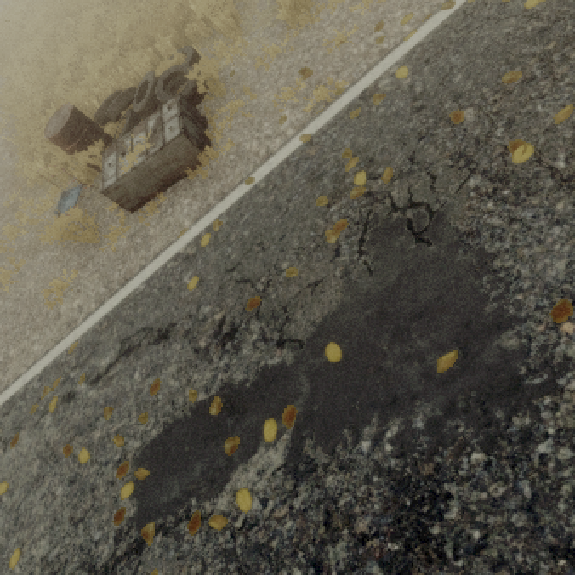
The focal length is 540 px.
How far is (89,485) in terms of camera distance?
15.6 ft

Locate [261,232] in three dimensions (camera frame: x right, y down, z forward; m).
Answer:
(-0.25, -0.52, 4.90)

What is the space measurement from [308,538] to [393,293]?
1626 mm

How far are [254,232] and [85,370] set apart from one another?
7.44 ft

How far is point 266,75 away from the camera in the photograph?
621 centimetres

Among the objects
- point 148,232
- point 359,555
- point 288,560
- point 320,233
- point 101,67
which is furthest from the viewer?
point 101,67

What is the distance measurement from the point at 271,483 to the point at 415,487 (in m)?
0.99

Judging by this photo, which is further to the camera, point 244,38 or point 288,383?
point 244,38

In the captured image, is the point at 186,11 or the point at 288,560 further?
the point at 186,11

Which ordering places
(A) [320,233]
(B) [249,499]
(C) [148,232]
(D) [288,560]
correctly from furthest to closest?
(C) [148,232], (A) [320,233], (B) [249,499], (D) [288,560]

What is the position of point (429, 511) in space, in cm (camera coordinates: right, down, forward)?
(76, 119, 320)

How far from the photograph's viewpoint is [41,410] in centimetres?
565

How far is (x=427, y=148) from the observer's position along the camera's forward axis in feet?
13.8

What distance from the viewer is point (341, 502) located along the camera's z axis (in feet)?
11.5

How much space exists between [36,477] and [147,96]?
4.54 m

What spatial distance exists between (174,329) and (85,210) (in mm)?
2690

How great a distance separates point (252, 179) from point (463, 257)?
7.83ft

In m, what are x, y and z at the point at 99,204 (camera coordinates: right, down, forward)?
(-2.56, -1.14, 7.13)

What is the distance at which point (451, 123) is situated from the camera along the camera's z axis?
4.19 meters

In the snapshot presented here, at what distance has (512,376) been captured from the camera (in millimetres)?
3229

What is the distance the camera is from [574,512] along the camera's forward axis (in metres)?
2.85

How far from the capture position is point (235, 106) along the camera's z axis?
6242mm

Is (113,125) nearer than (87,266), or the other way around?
(87,266)
